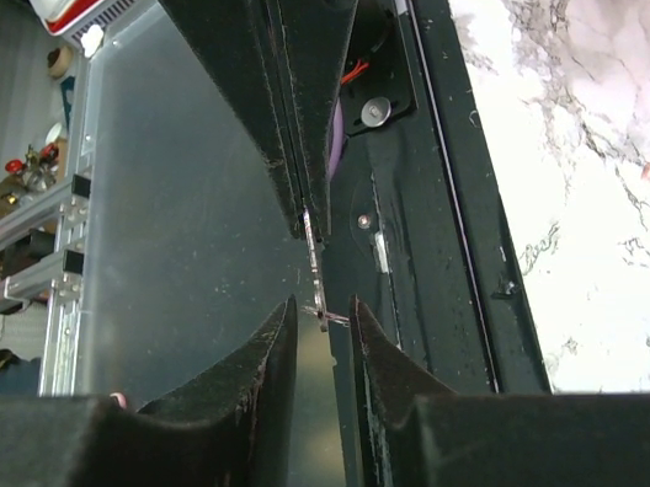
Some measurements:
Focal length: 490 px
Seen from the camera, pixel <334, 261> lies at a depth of 42.0 centimetres.
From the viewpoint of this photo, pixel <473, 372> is 33.0 centimetres away.
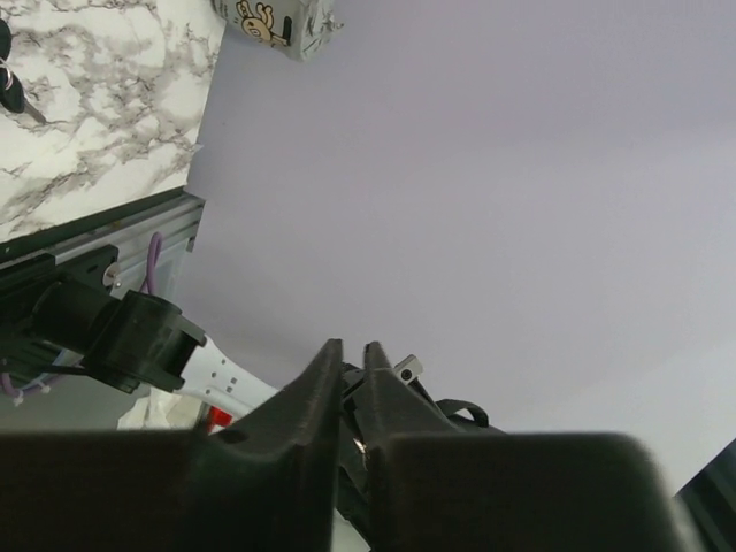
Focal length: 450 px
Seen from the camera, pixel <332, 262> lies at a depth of 70.3 centimetres.
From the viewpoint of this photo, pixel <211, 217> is 70.7 centimetres away.
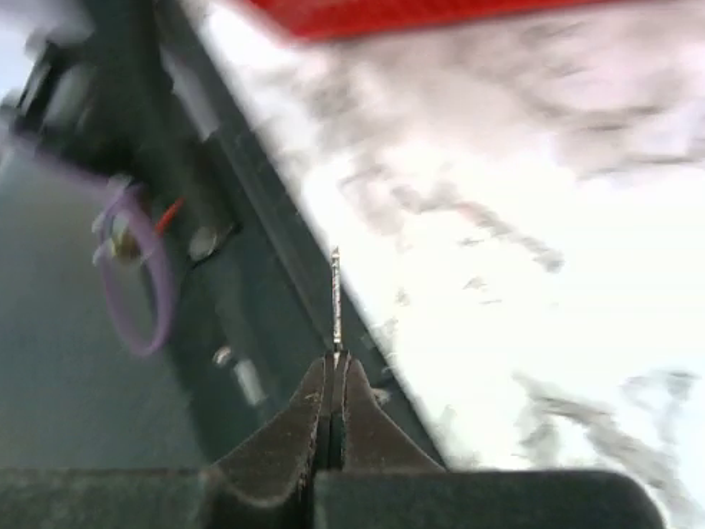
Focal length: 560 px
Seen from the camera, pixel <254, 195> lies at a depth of 45.8 centimetres.
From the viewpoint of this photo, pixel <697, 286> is 27.4 centimetres away.
